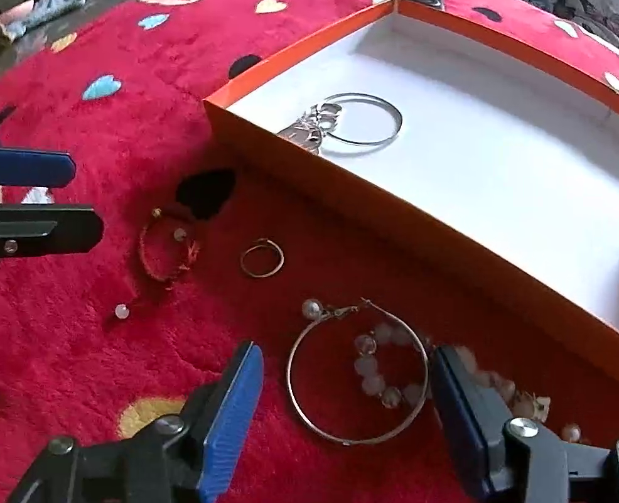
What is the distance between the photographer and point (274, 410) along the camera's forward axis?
0.12 metres

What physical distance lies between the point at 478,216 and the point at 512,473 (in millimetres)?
124

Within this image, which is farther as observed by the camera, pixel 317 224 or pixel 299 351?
pixel 317 224

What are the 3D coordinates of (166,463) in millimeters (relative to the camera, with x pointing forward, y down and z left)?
(67, 43, 30)

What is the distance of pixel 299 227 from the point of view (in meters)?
0.17

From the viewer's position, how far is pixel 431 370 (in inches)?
4.27

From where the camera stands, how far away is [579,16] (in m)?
0.99

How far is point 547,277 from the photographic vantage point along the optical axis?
0.474 feet

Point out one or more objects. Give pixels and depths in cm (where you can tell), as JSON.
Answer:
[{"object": "red cord bracelet", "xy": [167, 248]}, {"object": "thin silver bangle", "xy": [358, 377]}, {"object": "shallow orange box", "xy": [468, 242], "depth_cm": 12.3}, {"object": "small gold ring", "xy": [262, 258]}, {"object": "red plush blanket", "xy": [29, 349], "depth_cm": 13.5}]

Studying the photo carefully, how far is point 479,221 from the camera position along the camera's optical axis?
0.16 m

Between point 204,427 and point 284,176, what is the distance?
0.401ft

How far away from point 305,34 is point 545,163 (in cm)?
20.4

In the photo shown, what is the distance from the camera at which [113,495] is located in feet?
0.21

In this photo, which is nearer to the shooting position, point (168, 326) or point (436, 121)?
point (168, 326)

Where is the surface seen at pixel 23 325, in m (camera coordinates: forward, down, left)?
(0.141, 0.034, 0.134)

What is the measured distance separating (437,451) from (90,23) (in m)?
0.48

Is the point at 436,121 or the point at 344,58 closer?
the point at 436,121

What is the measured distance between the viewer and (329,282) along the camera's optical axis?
0.491 feet
